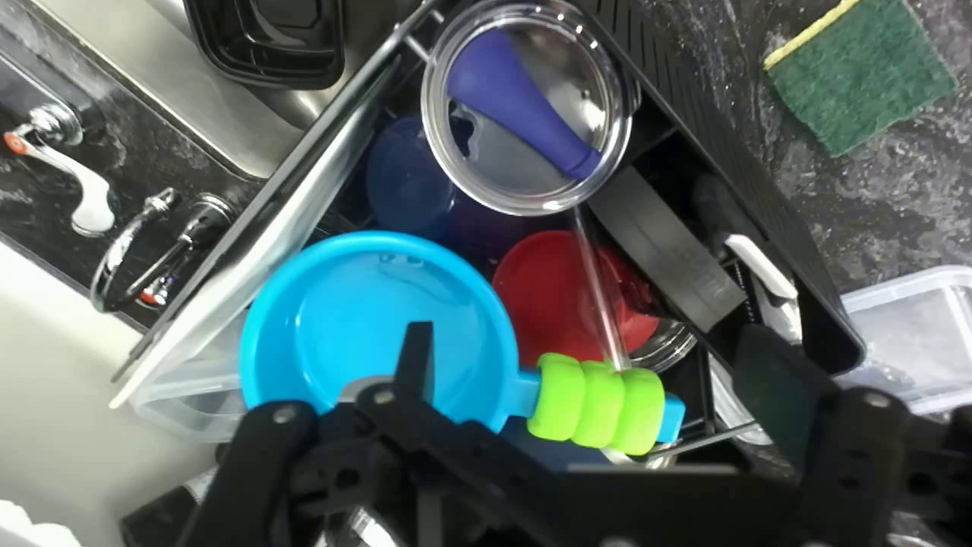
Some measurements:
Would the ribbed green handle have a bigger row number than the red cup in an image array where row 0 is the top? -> yes
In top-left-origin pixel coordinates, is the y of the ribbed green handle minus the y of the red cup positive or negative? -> positive
